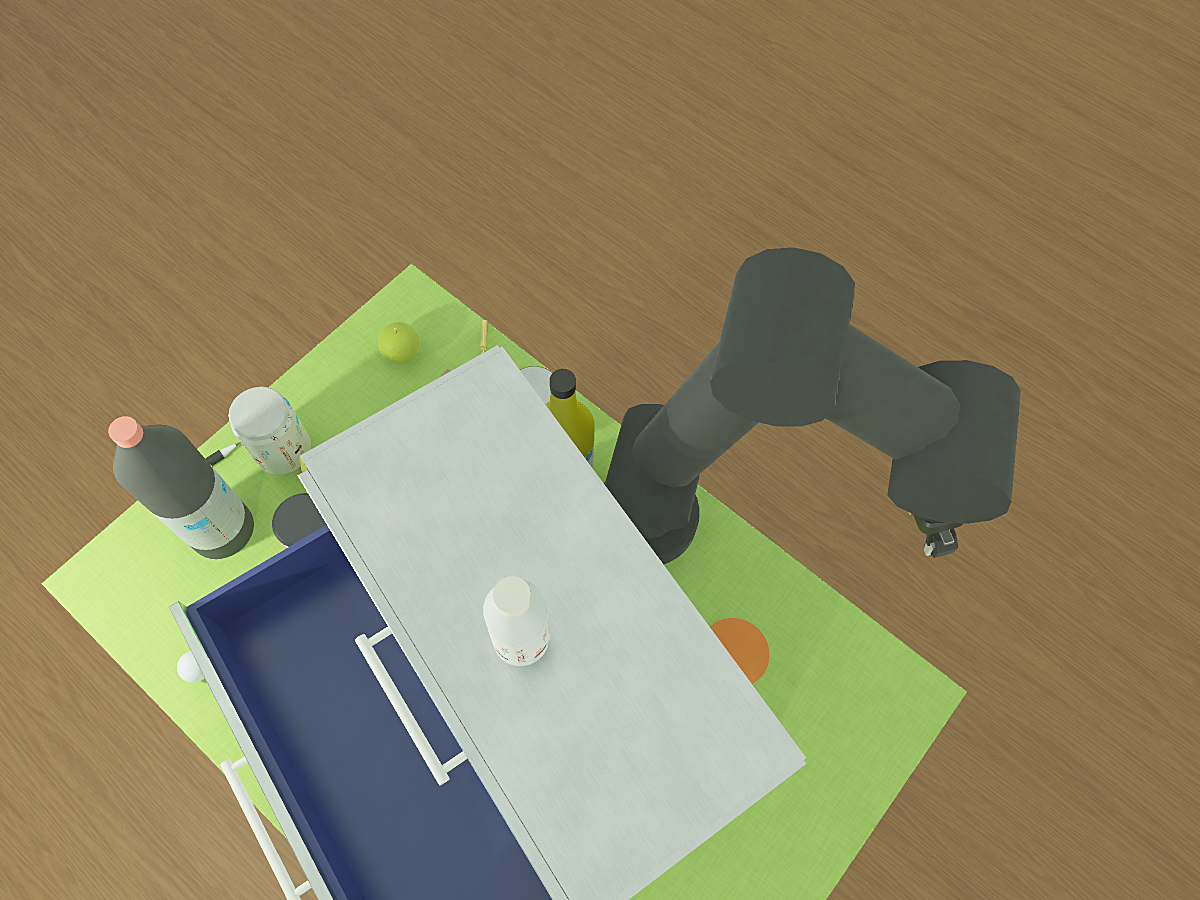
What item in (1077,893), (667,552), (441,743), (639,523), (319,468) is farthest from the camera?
(1077,893)

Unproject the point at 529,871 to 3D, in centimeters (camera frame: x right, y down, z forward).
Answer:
(-7.5, 45.0, 101.3)

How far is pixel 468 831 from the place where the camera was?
1029mm

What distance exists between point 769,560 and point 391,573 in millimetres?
582

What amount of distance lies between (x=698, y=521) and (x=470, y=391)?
1.401 feet

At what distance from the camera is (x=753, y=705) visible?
86.6 centimetres

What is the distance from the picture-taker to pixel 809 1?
9.859ft

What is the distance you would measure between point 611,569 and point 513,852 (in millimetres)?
350

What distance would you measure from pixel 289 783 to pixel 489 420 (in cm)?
42.6

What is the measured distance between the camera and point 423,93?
9.208 feet

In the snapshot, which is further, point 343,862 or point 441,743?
point 441,743

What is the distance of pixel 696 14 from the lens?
9.742ft

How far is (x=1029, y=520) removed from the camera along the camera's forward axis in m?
2.281

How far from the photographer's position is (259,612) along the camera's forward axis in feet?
3.688

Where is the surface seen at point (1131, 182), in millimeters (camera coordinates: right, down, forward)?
(1526, -768, 2726)

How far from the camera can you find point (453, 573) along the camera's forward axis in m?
0.912
